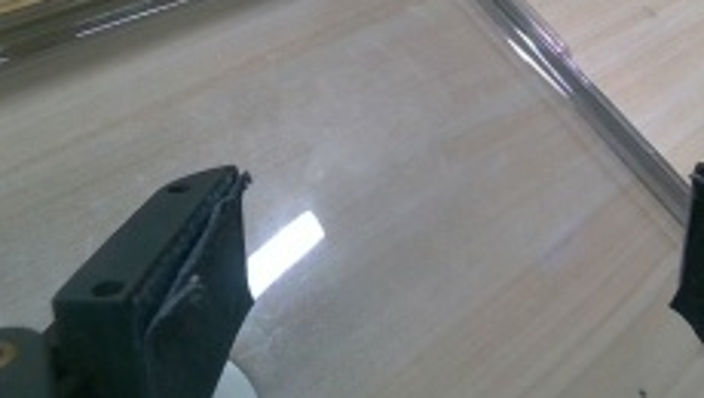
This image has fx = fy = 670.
Find the depth of the point at (x=586, y=172). Answer in a sentence. The range from the camera to the point at (x=586, y=172) is 18.5cm.
How far does the point at (x=586, y=172) sit from the point at (x=341, y=344)? Answer in a sentence. Between the point at (x=341, y=344) and the point at (x=586, y=172), the distance is 8.8cm.
how far away is the point at (x=662, y=120) from the camera in this shot
Answer in a sentence. The point at (x=662, y=120) lies at roughly 20.6cm from the camera.
how far the point at (x=662, y=120) from the point at (x=68, y=16)
Answer in a sentence. In the real scene, the point at (x=662, y=120) and the point at (x=68, y=16) are separated by 17.5cm, point to point.
Where along the depth axis is the point at (x=283, y=151), counting from the camera? Answer in a sentence. From where the picture was taken, the point at (x=283, y=151) is about 16.5cm away.
depth from camera for the point at (x=108, y=384)
Answer in a sentence. The camera is separated from the point at (x=108, y=384) by 6.9cm.
how far away is the point at (x=19, y=7) from the camera in this shot
Answer in a sentence. In this image, the depth of the point at (x=19, y=7) is roughly 16.2cm.
please estimate depth for the point at (x=68, y=16)
Answer in a sentence. In camera coordinates, the point at (x=68, y=16) has a depth of 16.6cm.
